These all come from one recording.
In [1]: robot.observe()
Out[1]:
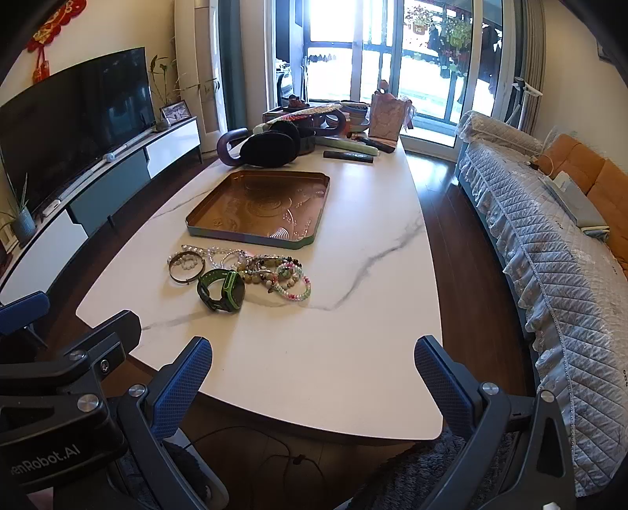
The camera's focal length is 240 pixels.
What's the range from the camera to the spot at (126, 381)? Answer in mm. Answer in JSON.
{"answer_mm": 552}
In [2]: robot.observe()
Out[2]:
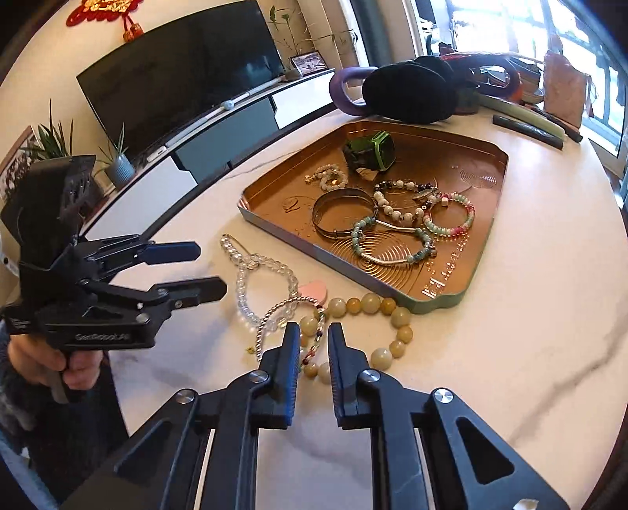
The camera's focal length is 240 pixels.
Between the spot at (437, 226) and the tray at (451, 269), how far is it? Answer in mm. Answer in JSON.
{"answer_mm": 46}
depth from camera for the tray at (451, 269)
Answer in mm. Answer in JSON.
{"answer_mm": 154}
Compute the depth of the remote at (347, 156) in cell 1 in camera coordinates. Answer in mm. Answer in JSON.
{"answer_mm": 651}
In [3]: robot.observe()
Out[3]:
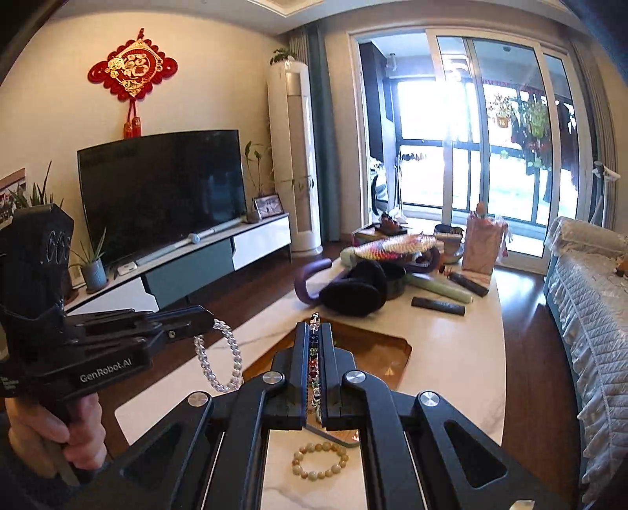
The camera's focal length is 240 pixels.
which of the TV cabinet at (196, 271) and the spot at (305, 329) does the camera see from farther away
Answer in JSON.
{"answer": "TV cabinet at (196, 271)"}
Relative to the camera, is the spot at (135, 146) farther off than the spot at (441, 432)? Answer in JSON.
{"answer": true}
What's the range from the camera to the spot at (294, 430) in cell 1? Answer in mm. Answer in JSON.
{"answer_mm": 225}
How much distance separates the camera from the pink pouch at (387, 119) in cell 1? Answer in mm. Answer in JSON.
{"answer_mm": 775}
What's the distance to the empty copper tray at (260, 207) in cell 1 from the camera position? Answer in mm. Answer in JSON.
{"answer_mm": 466}
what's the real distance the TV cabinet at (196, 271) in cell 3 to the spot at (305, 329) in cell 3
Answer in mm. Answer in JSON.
{"answer_mm": 1319}
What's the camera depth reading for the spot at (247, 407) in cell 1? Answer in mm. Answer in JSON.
{"answer_mm": 218}
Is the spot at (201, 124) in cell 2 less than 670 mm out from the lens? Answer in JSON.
{"answer": false}
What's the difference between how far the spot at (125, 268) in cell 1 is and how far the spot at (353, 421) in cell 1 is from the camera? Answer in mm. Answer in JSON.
{"answer_mm": 141}
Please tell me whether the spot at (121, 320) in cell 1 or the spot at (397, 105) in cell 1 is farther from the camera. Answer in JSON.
{"answer": "spot at (397, 105) in cell 1"}
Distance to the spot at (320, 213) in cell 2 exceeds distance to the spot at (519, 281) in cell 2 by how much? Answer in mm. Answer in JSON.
{"answer_mm": 101}
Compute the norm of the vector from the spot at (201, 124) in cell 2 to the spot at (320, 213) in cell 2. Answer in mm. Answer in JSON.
{"answer_mm": 1151}
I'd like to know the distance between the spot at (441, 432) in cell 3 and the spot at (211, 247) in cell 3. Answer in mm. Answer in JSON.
{"answer_mm": 1422}
